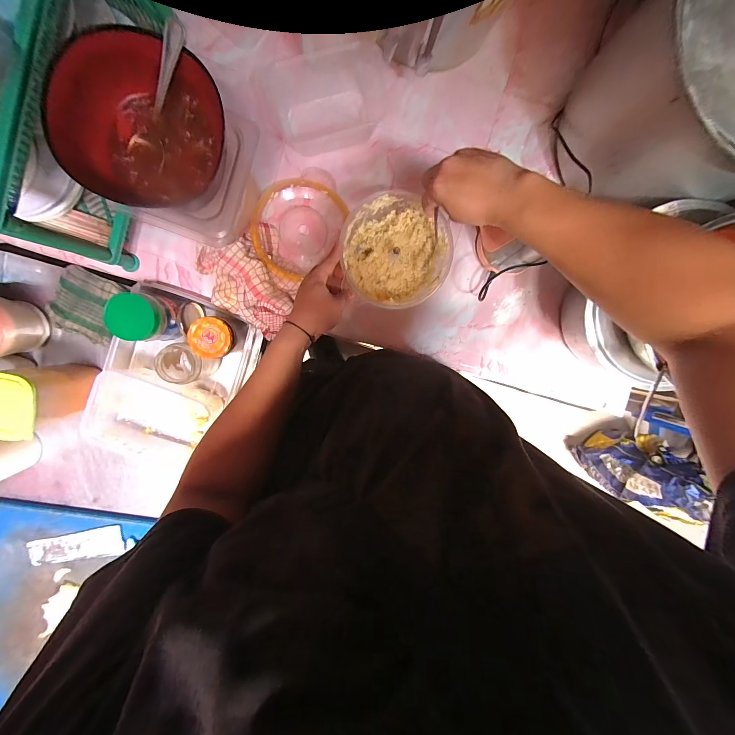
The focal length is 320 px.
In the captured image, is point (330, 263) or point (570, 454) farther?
point (570, 454)

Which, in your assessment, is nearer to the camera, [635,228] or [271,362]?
[635,228]

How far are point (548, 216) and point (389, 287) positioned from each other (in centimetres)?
28.1

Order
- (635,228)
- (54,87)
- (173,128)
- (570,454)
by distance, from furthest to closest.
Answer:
1. (570,454)
2. (173,128)
3. (54,87)
4. (635,228)

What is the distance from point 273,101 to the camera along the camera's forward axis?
0.544m

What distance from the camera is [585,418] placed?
4.718 ft

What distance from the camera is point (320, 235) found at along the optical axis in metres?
0.572

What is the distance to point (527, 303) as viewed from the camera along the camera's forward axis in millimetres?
615

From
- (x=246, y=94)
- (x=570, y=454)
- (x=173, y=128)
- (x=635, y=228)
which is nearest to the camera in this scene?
(x=635, y=228)

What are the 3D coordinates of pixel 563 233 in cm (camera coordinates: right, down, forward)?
(18.2, -12.4, 29.7)

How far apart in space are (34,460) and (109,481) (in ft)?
0.463

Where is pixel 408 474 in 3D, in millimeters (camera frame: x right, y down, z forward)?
(31, 80, 241)

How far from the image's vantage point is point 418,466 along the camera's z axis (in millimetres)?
246

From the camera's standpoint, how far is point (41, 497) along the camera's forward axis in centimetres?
64.9

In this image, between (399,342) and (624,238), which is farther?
(399,342)

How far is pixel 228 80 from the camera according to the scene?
20.75 inches

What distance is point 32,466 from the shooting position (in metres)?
0.637

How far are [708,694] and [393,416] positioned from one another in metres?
0.221

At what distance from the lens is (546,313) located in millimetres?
621

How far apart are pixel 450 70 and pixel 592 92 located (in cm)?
23.3

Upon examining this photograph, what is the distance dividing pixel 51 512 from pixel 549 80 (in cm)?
126.4

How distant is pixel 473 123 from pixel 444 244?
26.2 cm

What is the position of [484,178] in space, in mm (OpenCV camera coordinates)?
(125, -201, 341)
